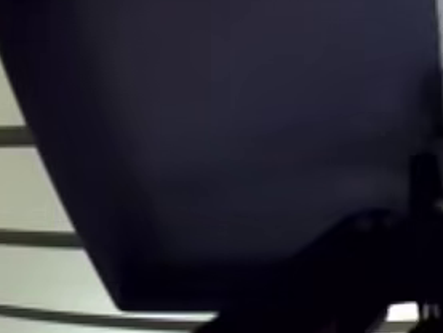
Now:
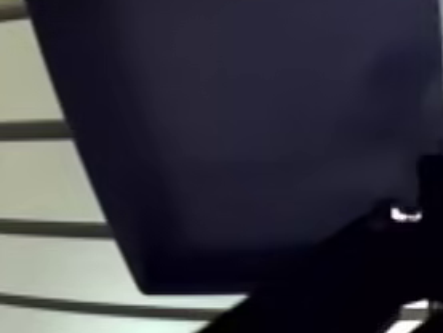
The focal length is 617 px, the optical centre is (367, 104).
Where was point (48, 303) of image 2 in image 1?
[28, 312]
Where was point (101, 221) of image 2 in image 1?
[73, 232]
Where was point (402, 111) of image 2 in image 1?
[396, 116]
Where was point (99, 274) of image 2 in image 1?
[75, 283]
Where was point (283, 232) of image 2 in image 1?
[269, 244]
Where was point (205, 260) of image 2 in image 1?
[186, 273]
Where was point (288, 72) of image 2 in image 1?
[271, 75]
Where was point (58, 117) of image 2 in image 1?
[28, 123]
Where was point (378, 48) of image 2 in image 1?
[369, 49]
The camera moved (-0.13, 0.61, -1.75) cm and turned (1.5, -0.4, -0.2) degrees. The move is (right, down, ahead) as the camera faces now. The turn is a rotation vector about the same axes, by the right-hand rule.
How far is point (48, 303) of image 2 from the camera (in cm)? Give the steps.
Match in image 1: (28, 312)
Lens distortion: too large to triangulate
Depth by eye ≈ 26.6 cm
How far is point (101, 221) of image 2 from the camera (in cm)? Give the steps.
Match in image 1: (73, 232)
Lens distortion: too large to triangulate
Depth by eye ≈ 23.4 cm
